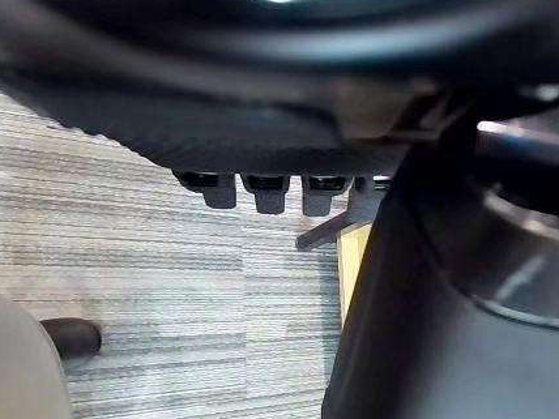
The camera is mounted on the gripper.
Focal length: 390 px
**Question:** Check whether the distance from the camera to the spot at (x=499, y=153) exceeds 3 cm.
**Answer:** yes

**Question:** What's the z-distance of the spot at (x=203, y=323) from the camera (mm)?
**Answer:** I'd estimate 555 mm.

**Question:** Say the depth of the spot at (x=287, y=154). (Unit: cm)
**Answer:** Roughly 6 cm from the viewpoint.

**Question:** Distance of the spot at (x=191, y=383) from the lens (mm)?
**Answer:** The depth is 529 mm.

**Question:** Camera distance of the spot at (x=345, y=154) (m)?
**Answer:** The depth is 0.06 m.

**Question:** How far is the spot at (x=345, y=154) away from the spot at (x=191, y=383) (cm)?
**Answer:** About 55 cm apart.

